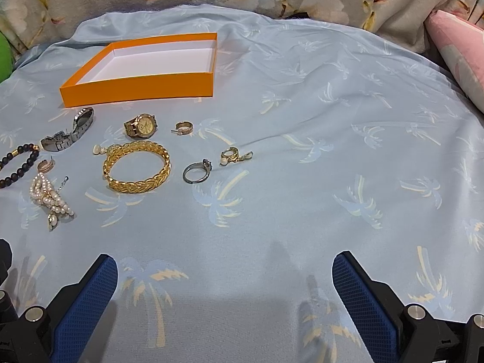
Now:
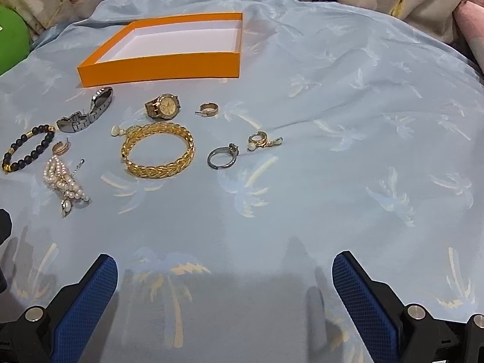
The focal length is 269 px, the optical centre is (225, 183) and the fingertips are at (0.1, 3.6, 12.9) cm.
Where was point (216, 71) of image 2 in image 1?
[191, 90]
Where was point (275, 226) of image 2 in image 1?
[247, 234]
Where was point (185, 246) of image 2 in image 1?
[165, 254]
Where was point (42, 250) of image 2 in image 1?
[32, 261]
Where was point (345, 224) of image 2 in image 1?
[314, 229]
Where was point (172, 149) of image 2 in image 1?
[150, 166]
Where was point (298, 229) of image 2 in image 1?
[269, 236]
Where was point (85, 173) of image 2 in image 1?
[70, 189]
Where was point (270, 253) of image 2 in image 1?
[244, 259]
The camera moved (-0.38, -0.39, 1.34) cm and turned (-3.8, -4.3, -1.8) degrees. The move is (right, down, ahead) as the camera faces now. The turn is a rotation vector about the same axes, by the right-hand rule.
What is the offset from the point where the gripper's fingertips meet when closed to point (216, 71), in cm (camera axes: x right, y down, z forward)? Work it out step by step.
Match in image 1: (191, 90)
Lens distortion: small
Without the rotation = (191, 90) rotated by (3.8, 4.3, 1.8) degrees = (214, 69)
Parallax in x = 214 - 216 = -2 px, too small to triangulate
Depth: about 28.7 cm
Right of the camera: about -1.1 cm
Down from the camera: about -12.7 cm
From the fingertips = (right, down, depth) - fingertips = (-1.1, -12.7, 28.7) - (0.1, 3.6, 12.9) = (-1.2, -16.3, 15.8) cm
Between the fingers? no
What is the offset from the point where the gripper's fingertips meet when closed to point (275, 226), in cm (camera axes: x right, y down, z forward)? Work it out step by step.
Match in image 1: (247, 234)
Lens distortion: small
Without the rotation = (247, 234) rotated by (3.8, 4.3, 1.8) degrees = (266, 217)
Parallax in x = 266 - 275 = -9 px, too small to triangulate
Depth: about 15.6 cm
Right of the camera = (x - centre x) * depth / focal length = (275 - 225) * 15.6 / 269 = 2.9 cm
Down from the camera = (y - centre y) * depth / focal length = (226 - 183) * 15.6 / 269 = 2.5 cm
From the fingertips = (right, down, depth) - fingertips = (2.9, 2.5, 15.6) - (0.1, 3.6, 12.9) = (2.8, -1.1, 2.7) cm
Between the fingers? no
